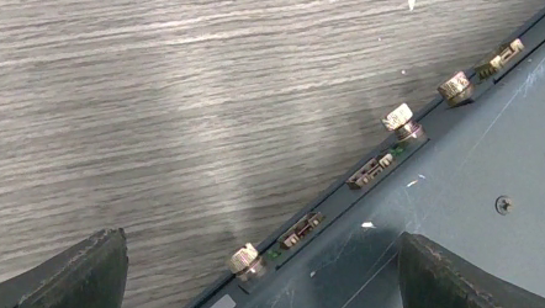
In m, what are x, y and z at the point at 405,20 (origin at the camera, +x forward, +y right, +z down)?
(0.209, 0.051, -0.051)

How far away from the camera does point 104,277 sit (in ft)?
0.420

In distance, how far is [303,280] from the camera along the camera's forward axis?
0.479 ft

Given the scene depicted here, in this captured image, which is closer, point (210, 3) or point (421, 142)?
point (421, 142)

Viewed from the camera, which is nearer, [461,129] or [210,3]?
[461,129]

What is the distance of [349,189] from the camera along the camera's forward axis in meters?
0.168

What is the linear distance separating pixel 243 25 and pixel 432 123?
75mm

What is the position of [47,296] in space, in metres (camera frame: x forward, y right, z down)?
(0.096, -0.041, 0.026)

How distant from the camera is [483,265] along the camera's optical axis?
0.160 meters

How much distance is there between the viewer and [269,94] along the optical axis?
0.635 feet

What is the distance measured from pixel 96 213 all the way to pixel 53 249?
18 millimetres

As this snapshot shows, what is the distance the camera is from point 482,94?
6.65 inches

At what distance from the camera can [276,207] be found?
190 mm

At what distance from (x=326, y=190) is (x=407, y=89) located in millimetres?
52

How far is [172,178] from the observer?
0.183 m

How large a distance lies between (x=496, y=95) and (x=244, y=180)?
0.086m

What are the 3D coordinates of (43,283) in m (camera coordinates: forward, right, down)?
(0.100, -0.044, 0.025)

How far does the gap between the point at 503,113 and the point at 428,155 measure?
28mm

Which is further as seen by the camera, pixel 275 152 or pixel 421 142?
pixel 275 152

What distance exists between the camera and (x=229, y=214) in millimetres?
186

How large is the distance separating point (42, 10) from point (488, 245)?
16.3 cm
